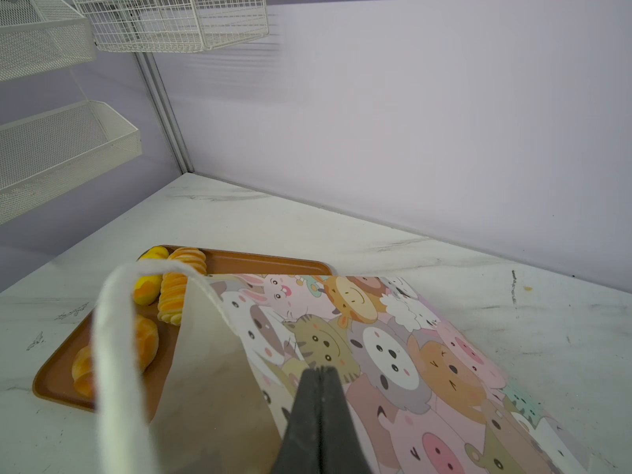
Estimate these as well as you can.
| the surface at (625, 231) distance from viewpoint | 15.4 inches. |
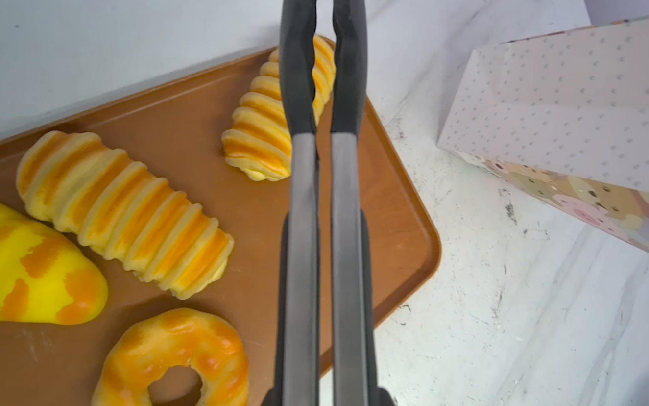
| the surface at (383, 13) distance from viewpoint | 16.4 inches. |
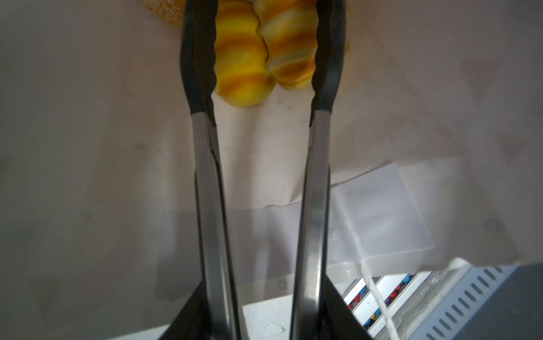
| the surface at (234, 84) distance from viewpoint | 7.2 inches. |
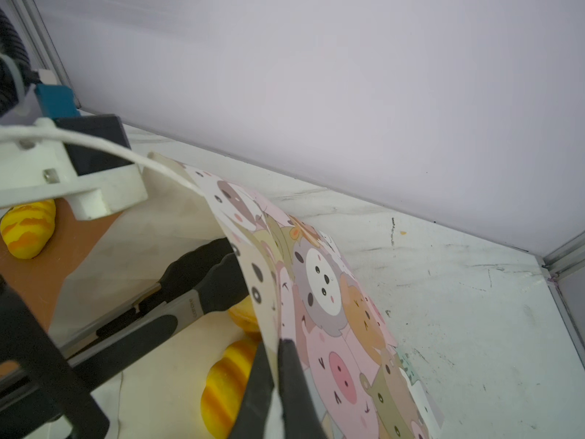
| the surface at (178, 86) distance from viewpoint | 20.0 inches. |
